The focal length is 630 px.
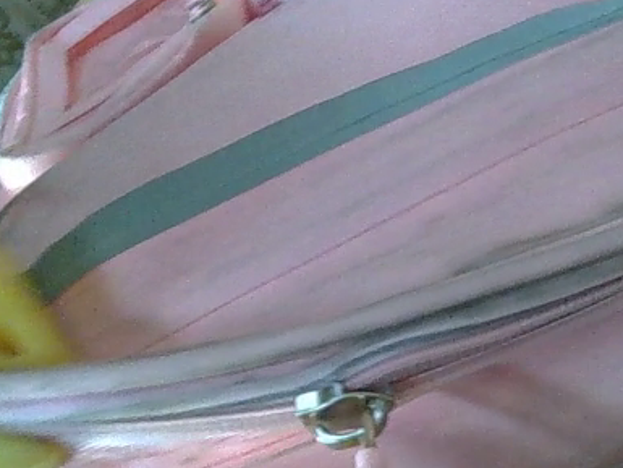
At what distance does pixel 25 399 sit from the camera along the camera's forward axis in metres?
0.099

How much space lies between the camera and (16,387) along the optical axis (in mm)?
99

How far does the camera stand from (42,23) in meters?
0.664

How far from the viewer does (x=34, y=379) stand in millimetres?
99

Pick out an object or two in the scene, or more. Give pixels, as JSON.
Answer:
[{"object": "metal slider", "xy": [342, 413]}]
